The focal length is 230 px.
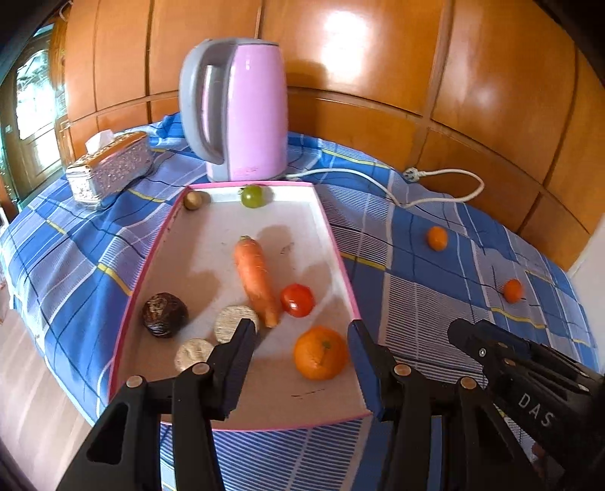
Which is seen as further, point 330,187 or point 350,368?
point 330,187

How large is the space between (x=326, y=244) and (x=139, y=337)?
0.206 meters

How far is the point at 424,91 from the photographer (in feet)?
1.065

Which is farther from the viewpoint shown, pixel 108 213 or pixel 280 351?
pixel 108 213

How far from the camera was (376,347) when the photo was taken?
0.090 m

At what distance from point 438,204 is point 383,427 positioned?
0.426 m

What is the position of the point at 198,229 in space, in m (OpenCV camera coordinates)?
(-0.126, -0.042, 0.267)

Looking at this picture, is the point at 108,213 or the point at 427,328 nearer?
the point at 427,328

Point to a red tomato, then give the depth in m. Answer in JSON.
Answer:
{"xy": [297, 300], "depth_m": 0.188}

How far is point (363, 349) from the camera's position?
90 mm

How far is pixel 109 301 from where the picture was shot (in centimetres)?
17.3

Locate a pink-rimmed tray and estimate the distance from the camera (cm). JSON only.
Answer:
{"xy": [332, 250], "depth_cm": 22.9}

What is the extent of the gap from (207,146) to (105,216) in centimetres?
22.1

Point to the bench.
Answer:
[68, 264]

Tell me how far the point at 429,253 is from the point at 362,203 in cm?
13.1

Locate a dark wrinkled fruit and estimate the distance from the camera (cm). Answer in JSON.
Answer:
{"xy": [164, 314], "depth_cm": 15.9}

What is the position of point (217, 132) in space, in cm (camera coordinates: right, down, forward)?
(-11.4, -18.1, 27.1)

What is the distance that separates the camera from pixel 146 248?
0.240 m

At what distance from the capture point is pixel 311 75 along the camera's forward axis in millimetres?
371

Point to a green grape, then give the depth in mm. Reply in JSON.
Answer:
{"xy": [252, 195], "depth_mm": 293}

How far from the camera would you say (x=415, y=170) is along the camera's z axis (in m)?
0.438

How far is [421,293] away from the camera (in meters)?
0.243

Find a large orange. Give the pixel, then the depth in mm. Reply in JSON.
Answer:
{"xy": [320, 353], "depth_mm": 146}
